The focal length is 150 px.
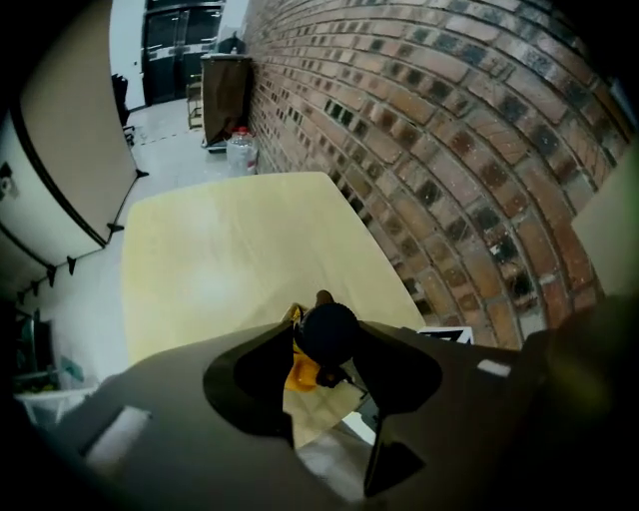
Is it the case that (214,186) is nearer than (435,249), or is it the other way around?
(435,249)

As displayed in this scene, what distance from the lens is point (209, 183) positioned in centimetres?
32.8

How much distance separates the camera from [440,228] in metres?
0.271

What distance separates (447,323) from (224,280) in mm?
520

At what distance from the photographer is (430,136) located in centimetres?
22.1

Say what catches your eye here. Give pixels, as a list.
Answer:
- bottle (297, 371)

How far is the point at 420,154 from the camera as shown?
254mm

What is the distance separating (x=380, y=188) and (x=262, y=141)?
118.0 cm

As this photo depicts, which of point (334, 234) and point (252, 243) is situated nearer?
point (252, 243)

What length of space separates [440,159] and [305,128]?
0.564 m

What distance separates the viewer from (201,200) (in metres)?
0.298

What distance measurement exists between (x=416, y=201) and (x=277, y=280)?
1.139ft

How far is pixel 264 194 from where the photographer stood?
37.1 centimetres

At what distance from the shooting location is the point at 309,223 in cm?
37.5

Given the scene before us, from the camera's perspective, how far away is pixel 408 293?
1.250 feet

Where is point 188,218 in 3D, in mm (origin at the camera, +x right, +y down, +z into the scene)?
(-298, -73, 268)

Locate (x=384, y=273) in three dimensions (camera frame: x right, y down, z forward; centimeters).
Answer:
(17.0, 6.3, 38.4)

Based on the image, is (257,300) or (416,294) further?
(416,294)
